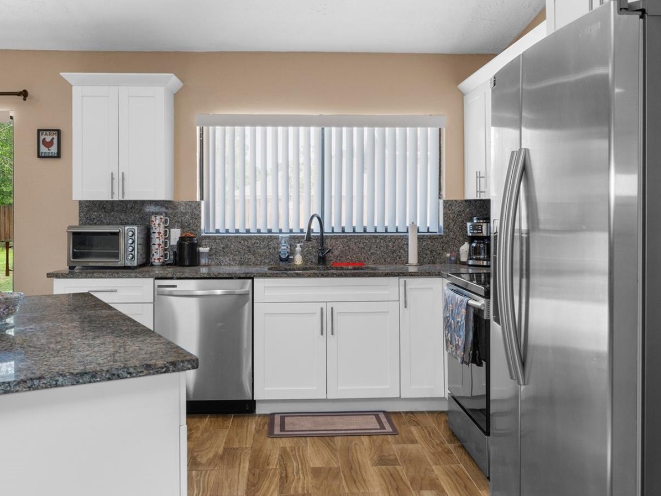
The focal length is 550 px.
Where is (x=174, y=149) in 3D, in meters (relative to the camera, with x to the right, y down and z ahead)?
(-1.19, -0.76, 4.15)

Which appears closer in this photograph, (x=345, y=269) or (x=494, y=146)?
(x=494, y=146)

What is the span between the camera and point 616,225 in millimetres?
1227

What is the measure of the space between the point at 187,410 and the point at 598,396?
292 centimetres

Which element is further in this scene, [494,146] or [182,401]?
[494,146]

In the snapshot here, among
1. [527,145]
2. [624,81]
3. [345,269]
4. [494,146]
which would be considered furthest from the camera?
[345,269]

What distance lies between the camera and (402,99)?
4.25 metres

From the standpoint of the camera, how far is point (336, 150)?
4.27 m

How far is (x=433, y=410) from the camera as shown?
376cm

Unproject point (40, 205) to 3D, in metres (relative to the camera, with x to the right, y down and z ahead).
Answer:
(-2.19, -0.32, 4.12)

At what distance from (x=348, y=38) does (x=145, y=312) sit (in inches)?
93.4

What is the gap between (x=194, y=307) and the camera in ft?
11.7

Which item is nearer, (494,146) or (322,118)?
(494,146)

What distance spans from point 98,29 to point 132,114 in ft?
1.99

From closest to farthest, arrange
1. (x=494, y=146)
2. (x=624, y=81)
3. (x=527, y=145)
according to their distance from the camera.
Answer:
1. (x=624, y=81)
2. (x=527, y=145)
3. (x=494, y=146)

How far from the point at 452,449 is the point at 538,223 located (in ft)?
6.59

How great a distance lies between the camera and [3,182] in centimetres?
458

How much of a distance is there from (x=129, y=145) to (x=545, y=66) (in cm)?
310

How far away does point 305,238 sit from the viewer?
421 centimetres

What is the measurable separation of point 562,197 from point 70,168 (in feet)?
12.4

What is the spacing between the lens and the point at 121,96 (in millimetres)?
3804

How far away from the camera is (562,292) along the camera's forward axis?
1395 millimetres

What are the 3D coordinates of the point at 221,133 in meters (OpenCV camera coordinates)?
(-0.85, -0.89, 4.22)
